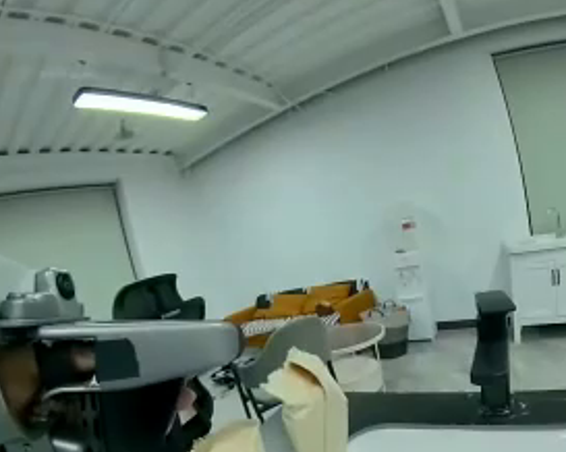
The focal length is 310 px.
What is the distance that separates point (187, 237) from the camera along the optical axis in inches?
188.71

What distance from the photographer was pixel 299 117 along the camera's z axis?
12.820ft

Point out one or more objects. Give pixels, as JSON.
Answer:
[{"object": "cream-wrapped toothbrush", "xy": [309, 411]}]

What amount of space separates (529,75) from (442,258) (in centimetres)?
204.5

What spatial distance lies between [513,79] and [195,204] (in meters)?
4.353

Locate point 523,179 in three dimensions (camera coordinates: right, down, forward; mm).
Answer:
(2248, -587, 2615)

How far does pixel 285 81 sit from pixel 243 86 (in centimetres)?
57.4

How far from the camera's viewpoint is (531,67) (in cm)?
256.1

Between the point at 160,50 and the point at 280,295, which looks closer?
the point at 160,50

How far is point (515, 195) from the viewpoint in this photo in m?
2.609

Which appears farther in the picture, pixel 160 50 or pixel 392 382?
pixel 160 50

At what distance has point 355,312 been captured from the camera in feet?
10.970

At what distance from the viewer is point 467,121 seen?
2860 mm

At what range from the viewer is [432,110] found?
3055 millimetres

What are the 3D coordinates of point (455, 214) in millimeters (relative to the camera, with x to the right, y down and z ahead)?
(1694, -188, 2938)

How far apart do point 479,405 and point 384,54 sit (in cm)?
348.5

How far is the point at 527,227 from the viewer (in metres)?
2.535

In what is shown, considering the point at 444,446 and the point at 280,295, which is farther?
the point at 280,295
